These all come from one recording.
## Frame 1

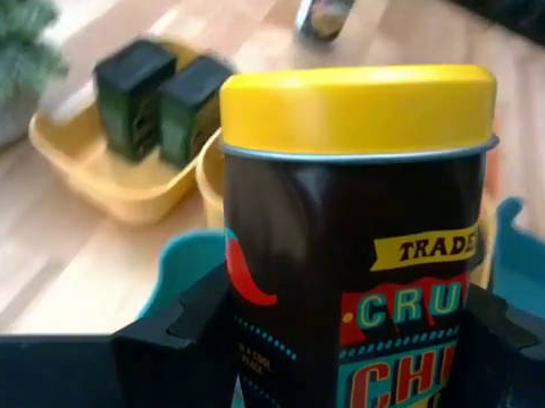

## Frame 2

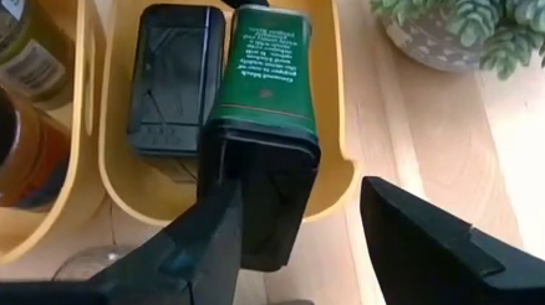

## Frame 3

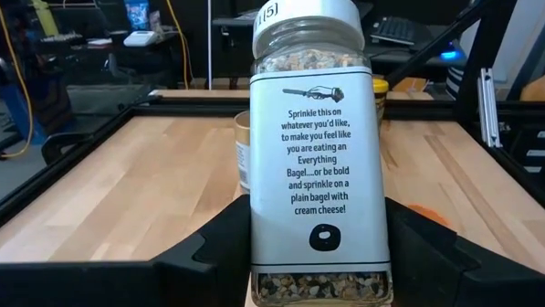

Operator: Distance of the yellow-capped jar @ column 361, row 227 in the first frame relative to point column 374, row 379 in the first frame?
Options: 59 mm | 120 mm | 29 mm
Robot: 29 mm
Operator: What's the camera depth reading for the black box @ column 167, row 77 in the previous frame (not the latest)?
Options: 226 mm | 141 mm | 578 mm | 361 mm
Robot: 141 mm
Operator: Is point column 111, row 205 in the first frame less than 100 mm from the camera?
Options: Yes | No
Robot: No
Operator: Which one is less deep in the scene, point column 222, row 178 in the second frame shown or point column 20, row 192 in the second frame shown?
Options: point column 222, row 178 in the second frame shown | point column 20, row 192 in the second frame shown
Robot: point column 222, row 178 in the second frame shown
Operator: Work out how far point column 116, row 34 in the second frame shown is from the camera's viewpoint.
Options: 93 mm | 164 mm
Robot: 164 mm
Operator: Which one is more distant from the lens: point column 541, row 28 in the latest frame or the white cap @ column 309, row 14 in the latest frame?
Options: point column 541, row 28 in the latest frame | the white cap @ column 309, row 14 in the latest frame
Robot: point column 541, row 28 in the latest frame
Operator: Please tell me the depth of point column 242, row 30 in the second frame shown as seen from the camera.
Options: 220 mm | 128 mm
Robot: 128 mm
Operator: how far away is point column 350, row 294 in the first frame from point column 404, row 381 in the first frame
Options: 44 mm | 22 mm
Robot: 22 mm
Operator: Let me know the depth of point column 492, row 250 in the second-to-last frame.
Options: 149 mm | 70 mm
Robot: 70 mm
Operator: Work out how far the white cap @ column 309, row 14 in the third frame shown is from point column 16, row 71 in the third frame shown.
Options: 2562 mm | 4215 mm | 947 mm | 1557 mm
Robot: 2562 mm
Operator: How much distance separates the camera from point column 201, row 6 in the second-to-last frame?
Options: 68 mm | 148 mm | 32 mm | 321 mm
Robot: 148 mm
